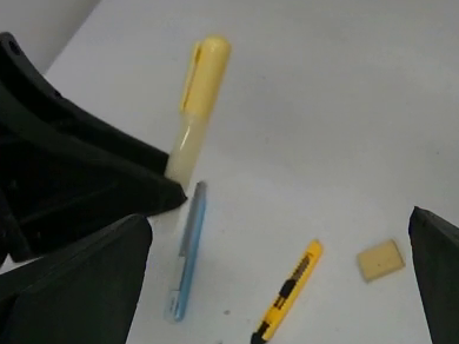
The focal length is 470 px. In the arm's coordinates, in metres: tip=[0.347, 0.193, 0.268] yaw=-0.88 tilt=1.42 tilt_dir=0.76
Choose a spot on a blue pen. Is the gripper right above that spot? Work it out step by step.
Blue pen: at (190, 244)
Spot straight below the gripper: (427, 339)
Gap right in the picture ≈ -0.217 m
Gap up in the picture ≈ 0.105 m
Picture right, in the arm's axes = (cos(yaw), sin(yaw)) = (cos(-0.88), sin(-0.88)) = (0.637, -0.771)
Picture up, in the arm's axes = (-sin(yaw), cos(yaw)) = (0.771, 0.637)
Move = gap right × picture right + gap up × picture up = -0.217 × (0.637, -0.771) + 0.105 × (0.771, 0.637) = (-0.057, 0.234) m
New position = tip + move = (0.347, 0.193) + (-0.057, 0.234) = (0.290, 0.427) m
Distance to move = √((-0.057)² + 0.234²) = 0.241 m
Lined up (within 0.02 m)? 0.241 ≥ 0.02, so no
